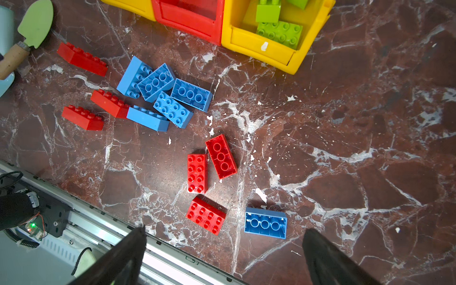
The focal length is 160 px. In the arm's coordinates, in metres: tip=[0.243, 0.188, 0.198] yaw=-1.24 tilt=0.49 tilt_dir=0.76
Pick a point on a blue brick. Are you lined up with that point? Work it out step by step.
Blue brick: at (265, 222)
Where the gripper would land: (244, 172)
Offset right in the image ≈ 0.036 m
Offset up in the image ≈ -0.074 m
Image right, in the arm's axes = (cos(yaw), sin(yaw)) = (cos(-1.24), sin(-1.24)) = (0.325, -0.946)
Image up, in the arm's axes = (-sin(yaw), cos(yaw)) = (0.946, 0.325)
Move = offset right × image right + offset up × image up = 0.036 × (0.325, -0.946) + (-0.074) × (0.946, 0.325) = (-0.058, -0.058) m
Goal = tip + move = (0.243, 0.188) + (-0.058, -0.058) = (0.185, 0.130) m
Length of the move = √((-0.058)² + (-0.058)²) = 0.082 m
Lined up (within 0.02 m)? 0.082 ≥ 0.02, so no
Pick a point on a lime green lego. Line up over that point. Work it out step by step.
Lime green lego: at (282, 32)
Where the gripper would land: (244, 172)
Offset right in the image ≈ 0.059 m
Offset up in the image ≈ 0.202 m
Image right, in the arm's axes = (cos(yaw), sin(yaw)) = (cos(-1.24), sin(-1.24)) = (0.325, -0.946)
Image up, in the arm's axes = (-sin(yaw), cos(yaw)) = (0.946, 0.325)
Move = offset right × image right + offset up × image up = 0.059 × (0.325, -0.946) + 0.202 × (0.946, 0.325) = (0.210, 0.010) m
Goal = tip + move = (0.243, 0.188) + (0.210, 0.010) = (0.453, 0.198) m
Length of the move = √(0.210² + 0.010²) = 0.210 m
Lined up before moving (within 0.02 m)? 0.210 ≥ 0.02, so no
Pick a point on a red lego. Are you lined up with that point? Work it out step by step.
Red lego: at (72, 54)
Where the gripper would land: (244, 172)
Offset right in the image ≈ -0.275 m
Offset up in the image ≈ 0.184 m
Image right, in the arm's axes = (cos(yaw), sin(yaw)) = (cos(-1.24), sin(-1.24)) = (0.325, -0.946)
Image up, in the arm's axes = (-sin(yaw), cos(yaw)) = (0.946, 0.325)
Move = offset right × image right + offset up × image up = -0.275 × (0.325, -0.946) + 0.184 × (0.946, 0.325) = (0.085, 0.320) m
Goal = tip + move = (0.243, 0.188) + (0.085, 0.320) = (0.328, 0.508) m
Length of the move = √(0.085² + 0.320²) = 0.331 m
Lined up (within 0.02 m)? 0.331 ≥ 0.02, so no
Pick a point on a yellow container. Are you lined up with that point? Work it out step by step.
Yellow container: at (241, 40)
Where the gripper would land: (244, 172)
Offset right in the image ≈ -0.001 m
Offset up in the image ≈ 0.188 m
Image right, in the arm's axes = (cos(yaw), sin(yaw)) = (cos(-1.24), sin(-1.24)) = (0.325, -0.946)
Image up, in the arm's axes = (-sin(yaw), cos(yaw)) = (0.946, 0.325)
Move = offset right × image right + offset up × image up = -0.001 × (0.325, -0.946) + 0.188 × (0.946, 0.325) = (0.178, 0.062) m
Goal = tip + move = (0.243, 0.188) + (0.178, 0.062) = (0.421, 0.250) m
Length of the move = √(0.178² + 0.062²) = 0.188 m
Lined up (within 0.02 m)? 0.188 ≥ 0.02, so no
